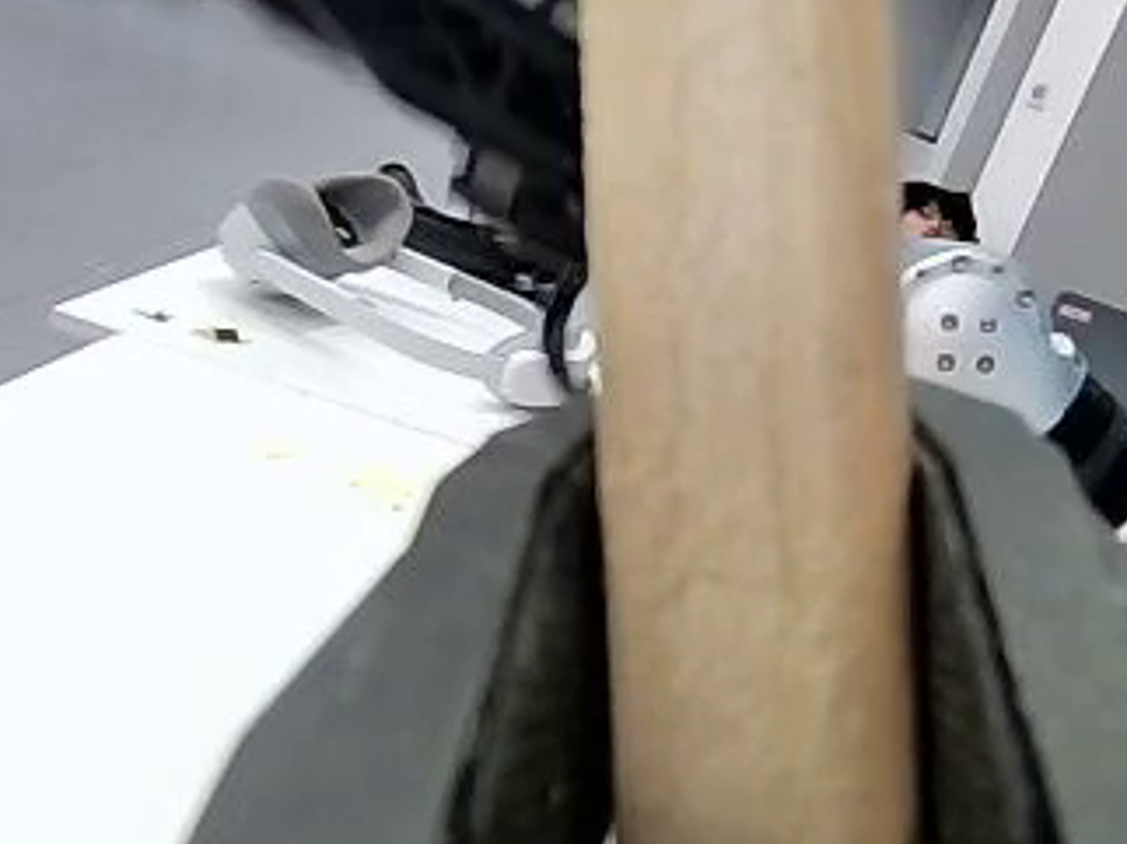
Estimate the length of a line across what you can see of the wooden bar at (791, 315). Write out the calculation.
Real size: about 2.1 cm
Opposite edges: (603, 323), (893, 312)
Size in pixels = sqrt((893 - 603)^2 + (323 - 312)^2) = 290 px
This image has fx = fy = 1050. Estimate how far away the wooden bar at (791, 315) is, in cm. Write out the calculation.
Depth = focal length * real size / size in pixels = 1050 * 2.1 / 290 = 7.6 cm
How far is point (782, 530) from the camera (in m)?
0.072
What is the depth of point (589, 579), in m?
0.077
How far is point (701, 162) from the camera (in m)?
0.073
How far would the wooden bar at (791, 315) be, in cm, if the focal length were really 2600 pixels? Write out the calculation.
Depth = focal length * real size / size in pixels = 2600 * 2.1 / 290 = 18.8 cm
